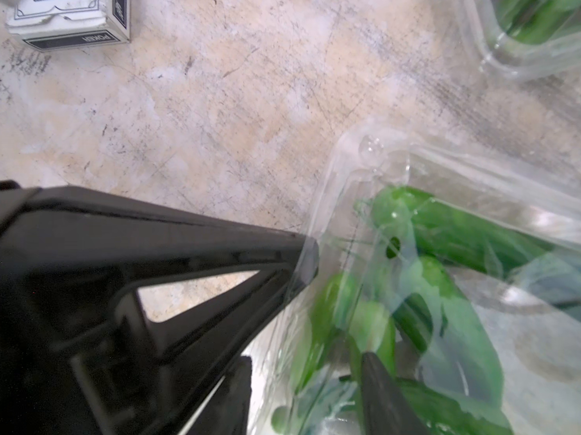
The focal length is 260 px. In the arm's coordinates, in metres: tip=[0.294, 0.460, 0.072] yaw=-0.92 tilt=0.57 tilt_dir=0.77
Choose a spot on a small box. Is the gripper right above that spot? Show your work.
Small box: at (52, 25)
Where the gripper would land: (314, 328)
Offset right in the picture ≈ -0.154 m
Offset up in the picture ≈ 0.165 m
Picture right, in the arm's axes = (cos(yaw), sin(yaw)) = (cos(-0.92), sin(-0.92)) = (0.606, -0.796)
Picture up, in the arm's axes = (-sin(yaw), cos(yaw)) = (0.796, 0.606)
Move = offset right · picture right + offset up · picture up = -0.154 · (0.606, -0.796) + 0.165 · (0.796, 0.606) = (0.038, 0.223) m
New position = tip + move = (0.294, 0.460) + (0.038, 0.223) = (0.332, 0.683) m
Length of the move = √(0.038² + 0.223²) = 0.226 m
Lined up (within 0.02 m)? 0.226 ≥ 0.02, so no
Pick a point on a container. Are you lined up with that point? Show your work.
Container: at (552, 350)
Where the gripper would land: (314, 328)
Offset right in the picture ≈ 0.130 m
Offset up in the picture ≈ -0.007 m
Picture right, in the arm's axes = (cos(yaw), sin(yaw)) = (cos(-0.92), sin(-0.92)) = (0.606, -0.796)
Picture up, in the arm's axes = (-sin(yaw), cos(yaw)) = (0.796, 0.606)
Move = offset right · picture right + offset up · picture up = 0.130 · (0.606, -0.796) + (-0.007) · (0.796, 0.606) = (0.073, -0.108) m
New position = tip + move = (0.294, 0.460) + (0.073, -0.108) = (0.367, 0.352) m
Length of the move = √(0.073² + (-0.108)²) = 0.130 m
Lined up (within 0.02 m)? 0.130 ≥ 0.02, so no
